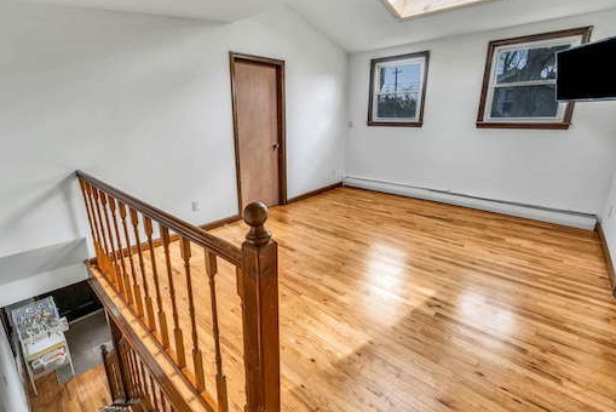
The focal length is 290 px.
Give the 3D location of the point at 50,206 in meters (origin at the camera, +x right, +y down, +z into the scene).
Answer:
(-1.96, 0.00, 2.17)

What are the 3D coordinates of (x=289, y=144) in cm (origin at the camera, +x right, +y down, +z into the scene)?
(-26, -86, 399)

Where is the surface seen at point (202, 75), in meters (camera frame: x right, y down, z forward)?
(-1.05, -1.30, 2.79)

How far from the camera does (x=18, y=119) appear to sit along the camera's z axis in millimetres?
1913

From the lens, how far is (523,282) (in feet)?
7.72

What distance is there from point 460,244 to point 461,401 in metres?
1.83

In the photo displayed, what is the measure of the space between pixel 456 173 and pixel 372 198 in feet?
3.86

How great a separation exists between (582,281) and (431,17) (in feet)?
9.58

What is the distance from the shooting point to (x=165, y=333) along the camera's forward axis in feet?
4.97

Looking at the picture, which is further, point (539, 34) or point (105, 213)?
point (539, 34)

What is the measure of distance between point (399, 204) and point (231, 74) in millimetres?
2775

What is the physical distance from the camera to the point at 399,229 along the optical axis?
10.9 feet

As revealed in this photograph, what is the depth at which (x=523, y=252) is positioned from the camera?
111 inches

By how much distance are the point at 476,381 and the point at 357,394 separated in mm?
594

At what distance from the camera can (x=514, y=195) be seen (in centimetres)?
363

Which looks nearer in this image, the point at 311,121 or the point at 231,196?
the point at 231,196

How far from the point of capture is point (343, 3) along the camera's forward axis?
327cm

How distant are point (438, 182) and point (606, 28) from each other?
7.14ft

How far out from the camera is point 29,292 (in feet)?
7.31

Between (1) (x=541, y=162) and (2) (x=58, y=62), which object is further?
(1) (x=541, y=162)

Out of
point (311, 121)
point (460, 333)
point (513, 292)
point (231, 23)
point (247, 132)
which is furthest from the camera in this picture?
point (311, 121)

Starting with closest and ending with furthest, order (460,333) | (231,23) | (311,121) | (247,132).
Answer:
(460,333), (231,23), (247,132), (311,121)

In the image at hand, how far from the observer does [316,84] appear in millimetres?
4109
